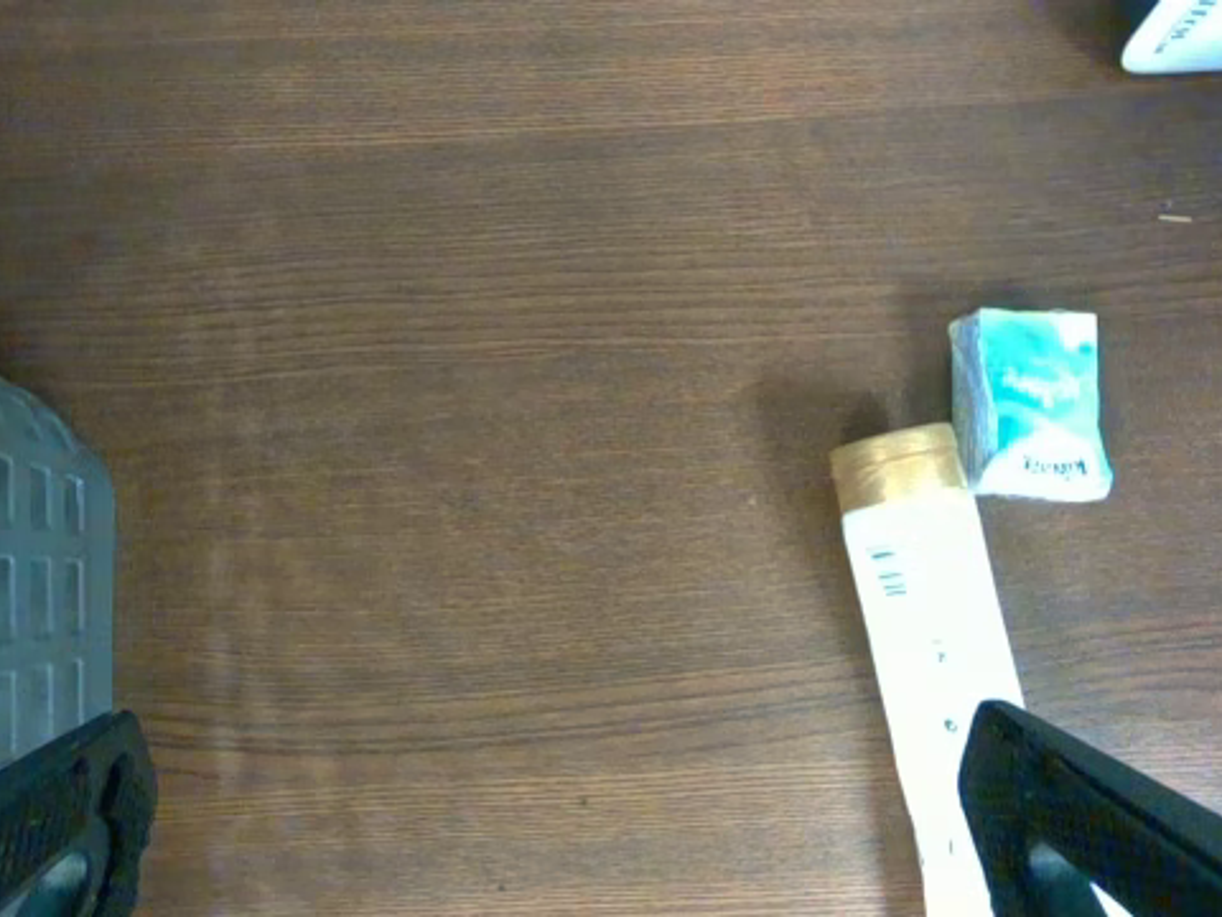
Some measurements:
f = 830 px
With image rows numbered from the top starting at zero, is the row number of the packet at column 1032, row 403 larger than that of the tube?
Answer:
no
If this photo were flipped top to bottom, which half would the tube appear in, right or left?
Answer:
right
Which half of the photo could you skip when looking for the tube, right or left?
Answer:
left
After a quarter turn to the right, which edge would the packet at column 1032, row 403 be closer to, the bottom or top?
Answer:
bottom
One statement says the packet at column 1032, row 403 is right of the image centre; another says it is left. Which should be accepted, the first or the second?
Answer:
the first
